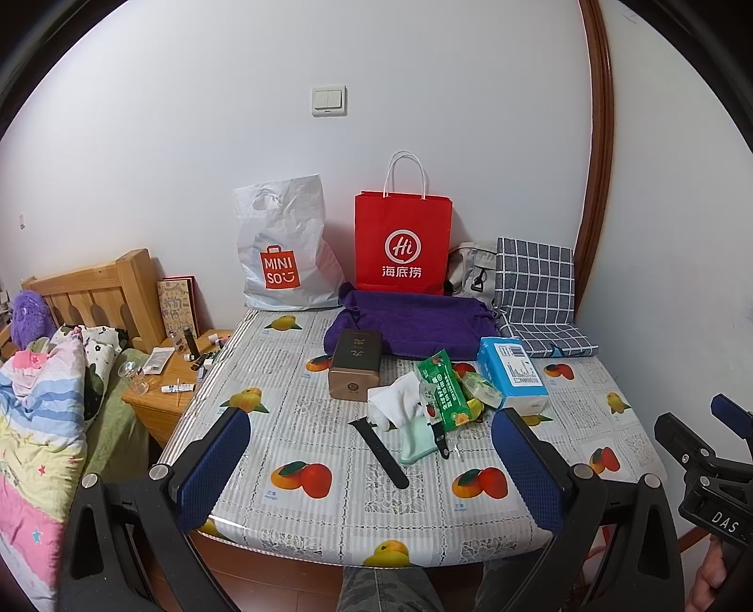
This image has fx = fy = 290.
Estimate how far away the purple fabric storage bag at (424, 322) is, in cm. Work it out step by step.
Actual span ≈ 36.0 cm
Endpoints: (335, 318), (495, 326)
Span in pixels = √((495 - 335)² + (326 - 318)²) = 160 px
Depth = focal length × actual span / span in pixels = 290 × 36.0 / 160 = 65.2 cm
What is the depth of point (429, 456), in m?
0.387
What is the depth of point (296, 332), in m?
0.632
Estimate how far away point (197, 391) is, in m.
0.463
